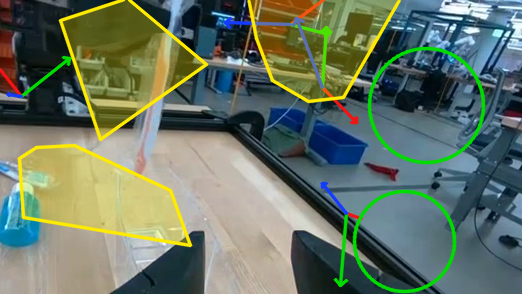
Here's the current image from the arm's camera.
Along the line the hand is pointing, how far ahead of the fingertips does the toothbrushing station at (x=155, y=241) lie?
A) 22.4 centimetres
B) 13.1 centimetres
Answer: A)
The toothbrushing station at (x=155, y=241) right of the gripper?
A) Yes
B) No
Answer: B)
